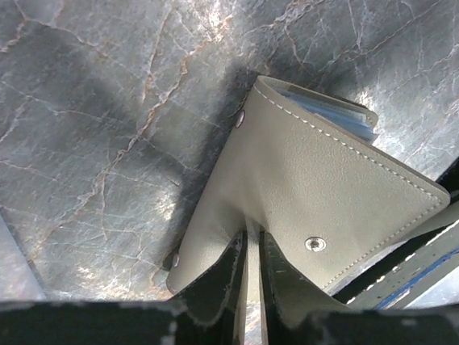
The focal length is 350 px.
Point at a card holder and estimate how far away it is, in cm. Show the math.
Location: (305, 185)
Opposite edges: (212, 173), (380, 249)
Span in the image = √((380 − 212)² + (249 − 173)²) = 184 px
Physical span ≈ 7.4 cm
Distance from the camera = focal length × physical span ÷ span in the image = 350 × 7.4 ÷ 184 = 14.1 cm
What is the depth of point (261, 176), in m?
0.129
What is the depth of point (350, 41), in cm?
13.6
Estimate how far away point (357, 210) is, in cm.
13.1
